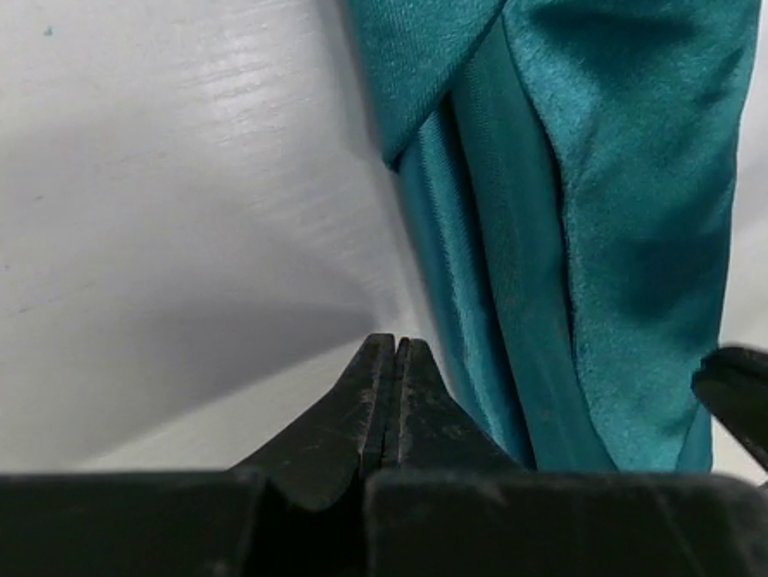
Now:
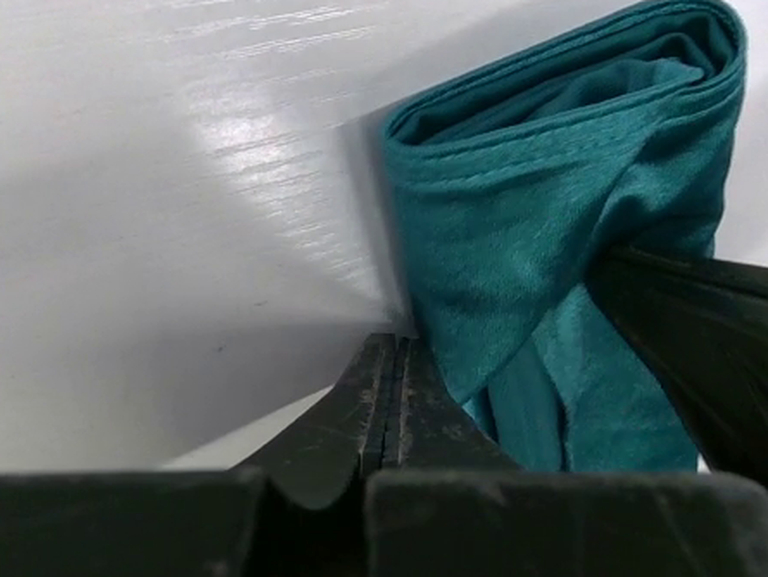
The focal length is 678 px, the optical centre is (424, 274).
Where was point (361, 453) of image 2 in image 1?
on the gripper
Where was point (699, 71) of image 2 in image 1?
out of view
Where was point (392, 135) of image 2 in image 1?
moved
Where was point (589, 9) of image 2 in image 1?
out of view
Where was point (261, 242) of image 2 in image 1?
moved
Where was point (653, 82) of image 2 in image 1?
out of view
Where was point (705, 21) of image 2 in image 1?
out of view
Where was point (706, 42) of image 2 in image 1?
out of view
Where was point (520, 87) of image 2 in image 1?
out of view
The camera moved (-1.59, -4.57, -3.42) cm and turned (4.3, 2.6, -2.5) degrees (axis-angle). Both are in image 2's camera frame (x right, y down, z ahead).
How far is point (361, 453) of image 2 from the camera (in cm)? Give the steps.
In image 1: it moves with the camera, so can't triangulate
Depth ≈ 8.3 cm
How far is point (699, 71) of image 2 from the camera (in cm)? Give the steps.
In image 1: out of view, so can't triangulate
Depth ≈ 12.7 cm
